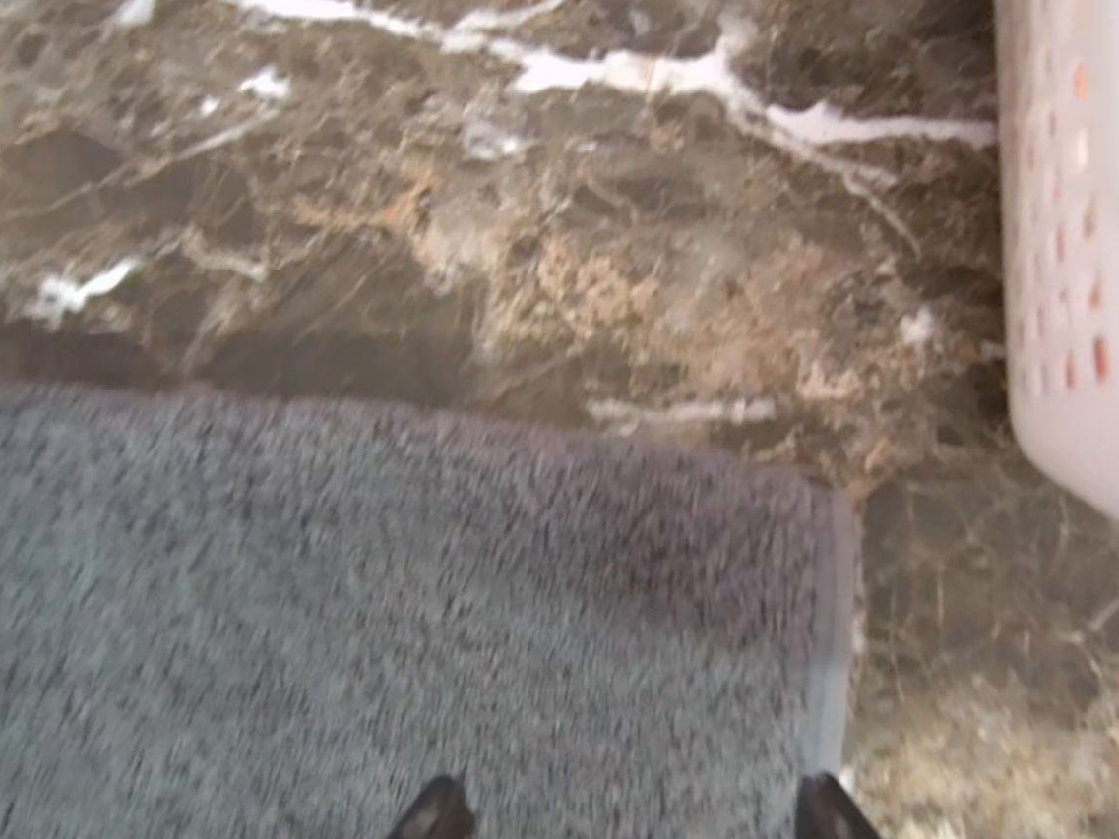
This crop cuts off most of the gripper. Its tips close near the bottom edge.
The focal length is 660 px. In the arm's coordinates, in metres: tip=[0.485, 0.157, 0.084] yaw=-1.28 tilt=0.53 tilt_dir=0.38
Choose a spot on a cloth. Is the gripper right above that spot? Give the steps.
Cloth: at (98, 649)
Where the gripper would land: (635, 671)
Error right in the picture ≈ -0.136 m
Error up in the picture ≈ 0.004 m
Picture right, in the arm's axes = (cos(yaw), sin(yaw)) = (cos(-1.28), sin(-1.28)) = (0.287, -0.958)
Picture up, in the arm's axes = (-sin(yaw), cos(yaw)) = (0.958, 0.287)
Move = error right × picture right + error up × picture up = -0.136 × (0.287, -0.958) + 0.004 × (0.958, 0.287) = (-0.035, 0.131) m
New position = tip + move = (0.485, 0.157) + (-0.035, 0.131) = (0.450, 0.288) m
Length of the move = √((-0.035)² + 0.131²) = 0.136 m
Lined up (within 0.02 m)? 0.136 ≥ 0.02, so no
